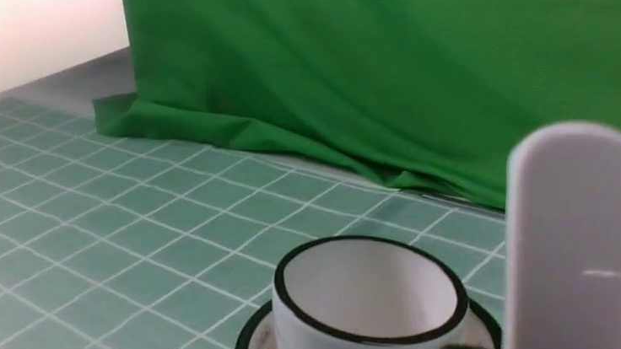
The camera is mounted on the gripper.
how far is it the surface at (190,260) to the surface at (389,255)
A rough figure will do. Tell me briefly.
~0.20 m

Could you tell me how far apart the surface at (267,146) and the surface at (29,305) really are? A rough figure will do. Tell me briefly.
Close to 0.25 m.

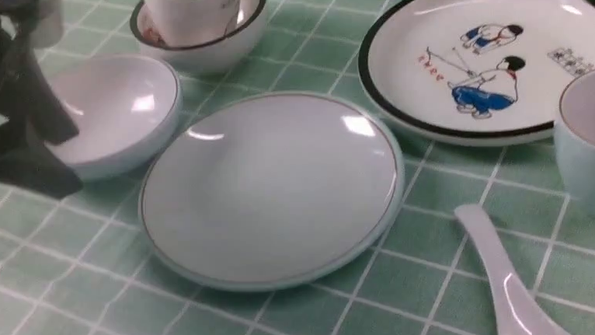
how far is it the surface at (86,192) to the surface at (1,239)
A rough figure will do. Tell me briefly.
~0.07 m

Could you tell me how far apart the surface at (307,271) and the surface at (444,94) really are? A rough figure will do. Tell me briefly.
Close to 0.19 m.

